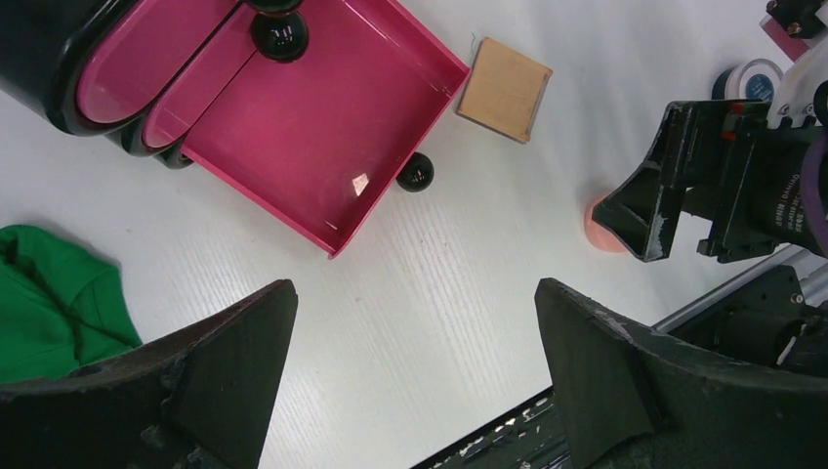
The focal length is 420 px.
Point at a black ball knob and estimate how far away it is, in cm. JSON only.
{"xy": [416, 173], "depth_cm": 31.1}
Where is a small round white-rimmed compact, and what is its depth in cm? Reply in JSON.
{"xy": [752, 77], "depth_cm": 39.6}
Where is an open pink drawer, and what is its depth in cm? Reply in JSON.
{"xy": [322, 116], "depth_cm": 31.7}
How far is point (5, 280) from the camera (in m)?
0.27
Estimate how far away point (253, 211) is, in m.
0.32
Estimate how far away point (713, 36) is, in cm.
41.1
